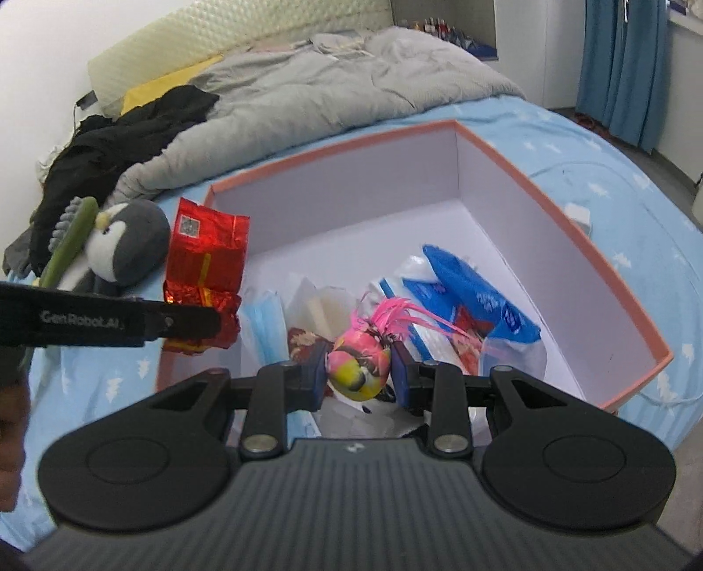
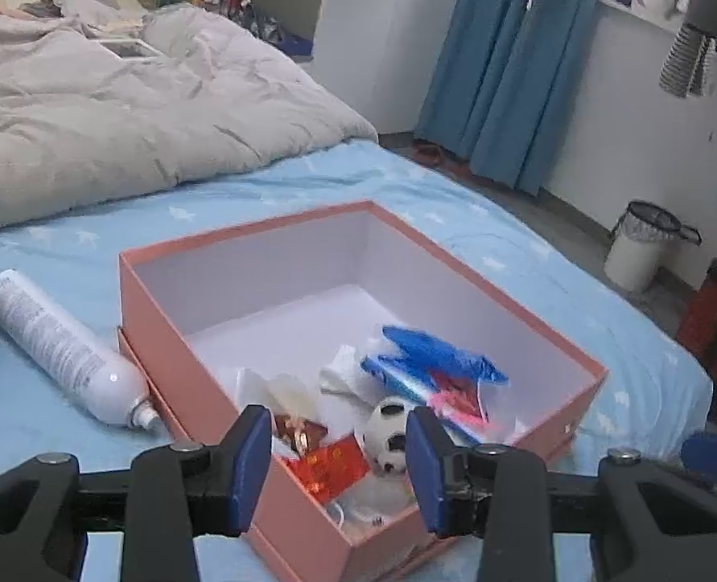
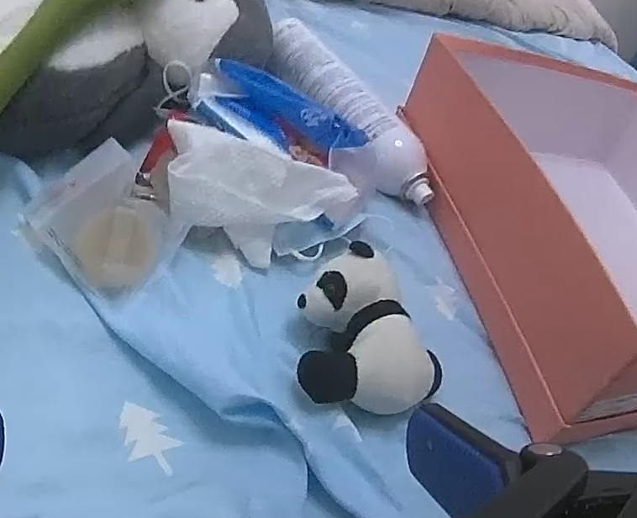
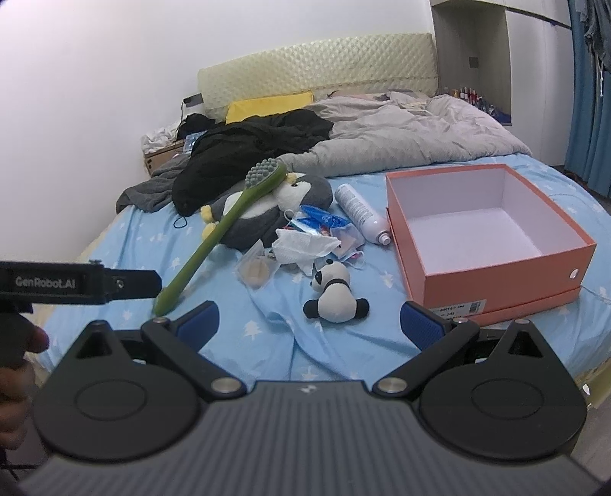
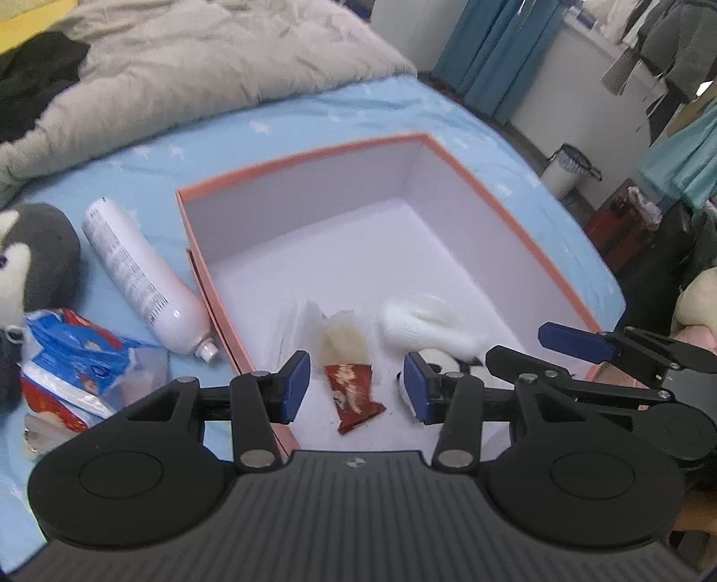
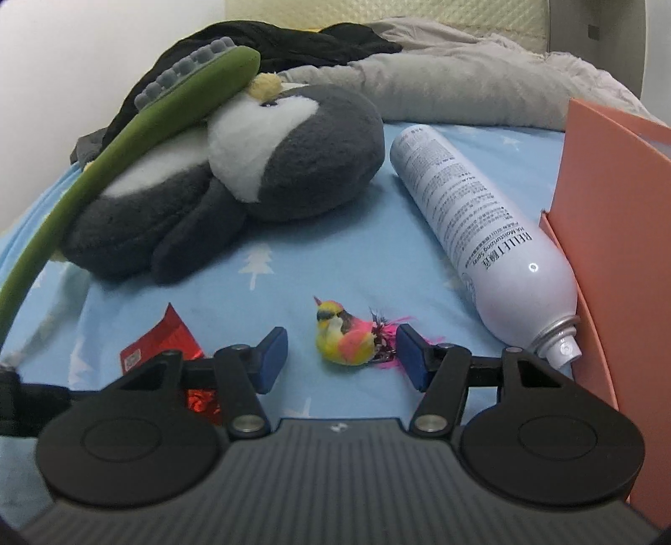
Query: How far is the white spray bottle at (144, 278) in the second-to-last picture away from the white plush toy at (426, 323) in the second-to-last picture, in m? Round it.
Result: 0.27
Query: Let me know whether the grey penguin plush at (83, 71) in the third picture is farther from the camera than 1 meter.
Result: No
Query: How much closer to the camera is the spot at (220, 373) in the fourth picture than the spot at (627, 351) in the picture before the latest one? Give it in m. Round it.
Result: 0.10
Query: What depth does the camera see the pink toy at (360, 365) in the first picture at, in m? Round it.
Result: 0.13
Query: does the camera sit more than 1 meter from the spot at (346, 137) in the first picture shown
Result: No
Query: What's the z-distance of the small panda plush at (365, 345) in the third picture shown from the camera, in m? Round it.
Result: 0.37
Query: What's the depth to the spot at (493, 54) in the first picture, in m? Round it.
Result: 1.33
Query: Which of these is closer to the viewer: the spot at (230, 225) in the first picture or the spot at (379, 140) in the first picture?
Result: spot at (230, 225) in the first picture
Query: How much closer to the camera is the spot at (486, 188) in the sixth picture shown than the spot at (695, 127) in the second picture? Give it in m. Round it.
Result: 1.79
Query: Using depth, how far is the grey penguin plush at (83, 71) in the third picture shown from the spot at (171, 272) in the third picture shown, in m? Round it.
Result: 0.16
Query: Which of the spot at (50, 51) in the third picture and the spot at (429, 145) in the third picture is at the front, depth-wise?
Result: spot at (50, 51) in the third picture
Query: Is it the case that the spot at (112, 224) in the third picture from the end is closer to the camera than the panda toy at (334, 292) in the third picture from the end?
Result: No
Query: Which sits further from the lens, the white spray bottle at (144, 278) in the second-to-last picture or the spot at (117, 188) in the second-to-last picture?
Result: spot at (117, 188) in the second-to-last picture
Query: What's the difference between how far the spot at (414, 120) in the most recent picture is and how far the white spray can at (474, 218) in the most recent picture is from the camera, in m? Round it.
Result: 0.24
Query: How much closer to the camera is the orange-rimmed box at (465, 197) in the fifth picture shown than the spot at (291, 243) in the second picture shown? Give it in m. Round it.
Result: 0.26
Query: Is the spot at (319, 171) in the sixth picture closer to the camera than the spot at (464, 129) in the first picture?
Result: Yes
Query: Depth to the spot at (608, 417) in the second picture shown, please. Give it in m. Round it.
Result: 0.64
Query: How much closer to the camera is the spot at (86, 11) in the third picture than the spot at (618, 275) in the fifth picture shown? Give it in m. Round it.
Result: 0.83
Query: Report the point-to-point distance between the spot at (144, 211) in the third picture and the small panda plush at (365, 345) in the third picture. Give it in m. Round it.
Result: 0.16
